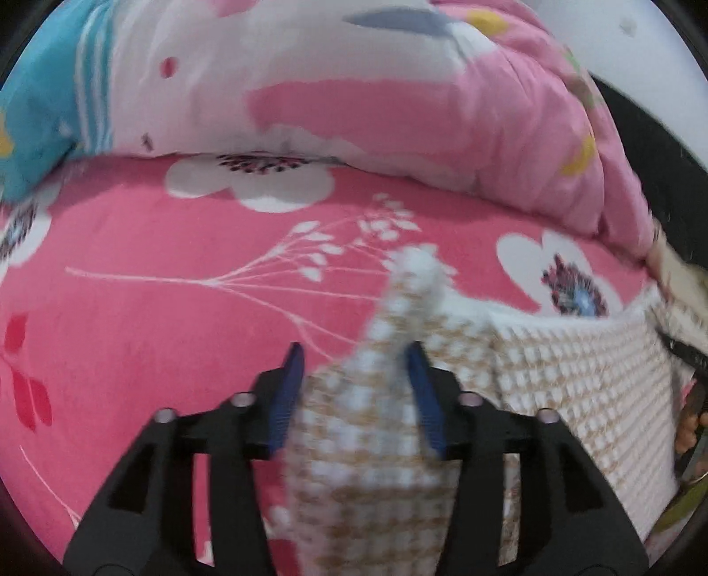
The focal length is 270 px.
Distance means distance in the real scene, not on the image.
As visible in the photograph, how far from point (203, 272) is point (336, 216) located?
0.405 ft

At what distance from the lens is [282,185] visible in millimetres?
253

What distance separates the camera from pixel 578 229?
313 millimetres

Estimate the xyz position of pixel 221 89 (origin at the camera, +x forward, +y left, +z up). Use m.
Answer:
(0.164, 0.113, 0.162)

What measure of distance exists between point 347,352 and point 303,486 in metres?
0.095

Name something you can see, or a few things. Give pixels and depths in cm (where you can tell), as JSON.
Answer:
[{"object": "fuzzy tan-and-white houndstooth knit", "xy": [575, 377]}, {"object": "rumpled pink quilt", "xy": [398, 89], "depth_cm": 17.6}, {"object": "pink flowered bedspread", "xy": [155, 275], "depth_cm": 17.0}]

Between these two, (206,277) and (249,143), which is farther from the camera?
(249,143)

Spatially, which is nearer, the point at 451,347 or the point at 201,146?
the point at 451,347

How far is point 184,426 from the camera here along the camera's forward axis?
0.063m

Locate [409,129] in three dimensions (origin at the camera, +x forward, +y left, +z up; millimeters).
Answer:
(211, -48, 135)

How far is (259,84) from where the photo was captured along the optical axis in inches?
6.60

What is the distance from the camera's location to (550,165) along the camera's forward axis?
0.790 feet

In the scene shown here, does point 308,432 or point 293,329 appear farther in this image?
point 293,329

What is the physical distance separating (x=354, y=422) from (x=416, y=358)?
3.5cm

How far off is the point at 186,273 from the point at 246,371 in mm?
93

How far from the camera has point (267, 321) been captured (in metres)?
0.167

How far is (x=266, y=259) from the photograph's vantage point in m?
0.198

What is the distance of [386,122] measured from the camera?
0.207 metres
